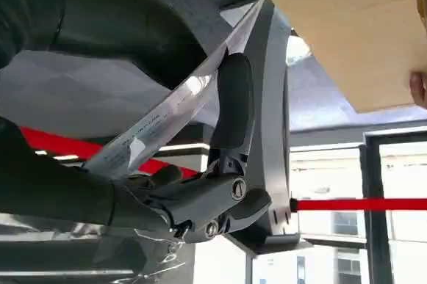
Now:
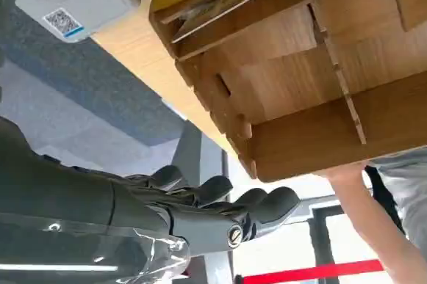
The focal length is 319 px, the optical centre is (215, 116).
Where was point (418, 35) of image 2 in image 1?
out of view
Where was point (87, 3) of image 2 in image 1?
out of view
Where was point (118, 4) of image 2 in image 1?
out of view
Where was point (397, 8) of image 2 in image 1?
out of view
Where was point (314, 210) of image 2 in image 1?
[367, 138]
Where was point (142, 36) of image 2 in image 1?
out of view
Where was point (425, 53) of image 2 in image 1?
out of view
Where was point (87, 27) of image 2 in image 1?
out of view
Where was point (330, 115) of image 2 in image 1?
out of view
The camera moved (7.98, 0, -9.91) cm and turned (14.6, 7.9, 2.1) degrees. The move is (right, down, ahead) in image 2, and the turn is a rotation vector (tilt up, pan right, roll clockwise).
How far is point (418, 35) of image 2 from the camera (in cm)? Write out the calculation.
In image 1: out of view, so can't triangulate
Depth by eye: about 23.6 cm
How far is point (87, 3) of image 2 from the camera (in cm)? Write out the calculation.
In image 1: out of view, so can't triangulate
Depth by eye: about 24.8 cm
